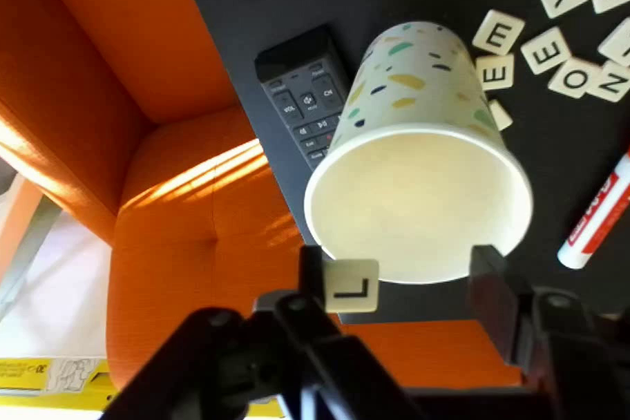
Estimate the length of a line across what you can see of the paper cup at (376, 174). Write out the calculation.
Physical size ≈ 8.0 cm
Endpoints: (304, 209), (493, 120)
Size in pixels = √((493 - 304)² + (209 - 120)²) = 209 px
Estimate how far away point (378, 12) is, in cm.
25.5
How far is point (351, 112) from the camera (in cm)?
20.3
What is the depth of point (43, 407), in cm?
85.1
